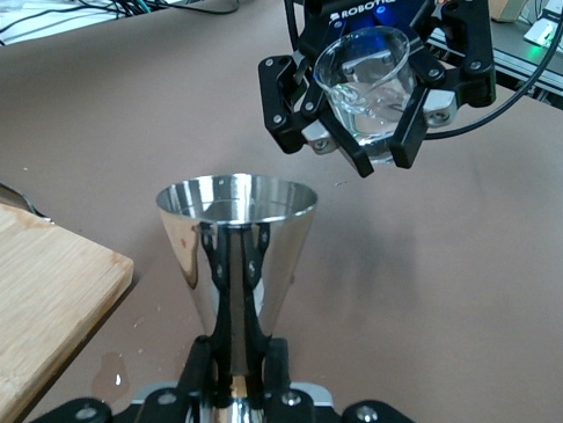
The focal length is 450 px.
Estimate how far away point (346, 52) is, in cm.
26.0
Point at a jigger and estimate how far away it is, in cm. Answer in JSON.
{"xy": [236, 227], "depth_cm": 11.9}
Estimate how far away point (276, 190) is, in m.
0.16
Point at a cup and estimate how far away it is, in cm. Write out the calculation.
Pixel: (363, 73)
Opposite edges: (337, 116), (411, 73)
Size in the image = √((411 − 337)² + (116 − 73)²) = 86 px
True size ≈ 4.7 cm
Depth = focal length × true size / size in the image = 450 × 4.7 / 86 = 24.6 cm
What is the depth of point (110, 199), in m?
0.34
